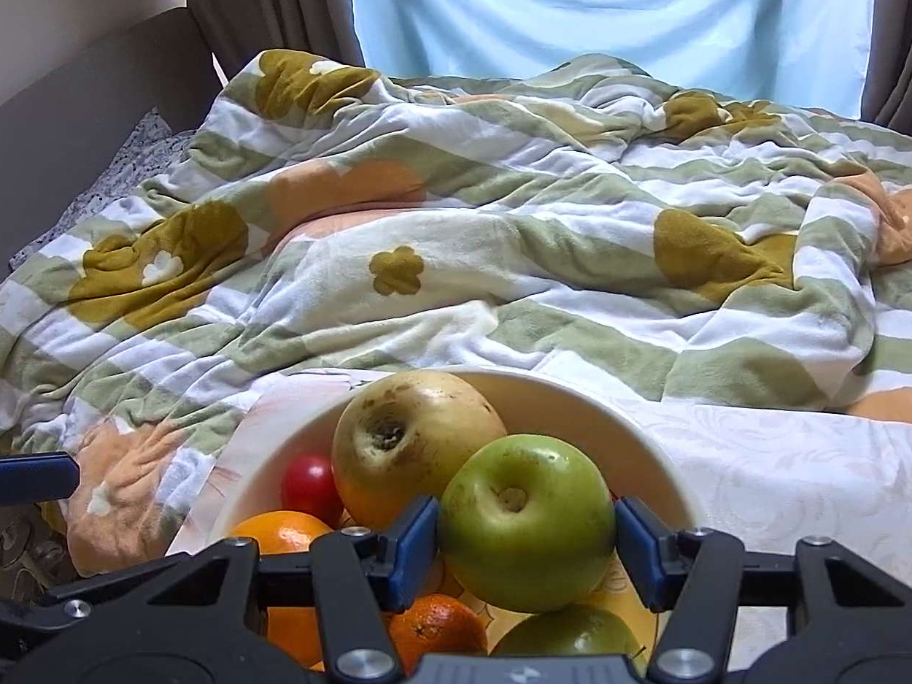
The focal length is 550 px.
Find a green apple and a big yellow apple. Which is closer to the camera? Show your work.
Green apple: at (527, 520), depth ≈ 12.3 cm
Big yellow apple: at (407, 440), depth ≈ 18.0 cm
Comparison: 12.3 < 18.0
Closer: green apple
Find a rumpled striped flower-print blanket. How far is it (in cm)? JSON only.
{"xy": [553, 221], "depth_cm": 62.6}
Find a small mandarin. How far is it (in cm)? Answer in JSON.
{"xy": [436, 626], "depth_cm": 16.3}
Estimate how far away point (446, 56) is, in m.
1.257
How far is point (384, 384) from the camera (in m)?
0.195
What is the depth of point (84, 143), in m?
0.818
